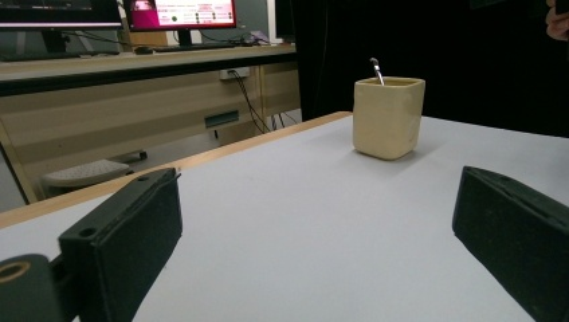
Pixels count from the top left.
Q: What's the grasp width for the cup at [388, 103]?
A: It measures about 9 centimetres.
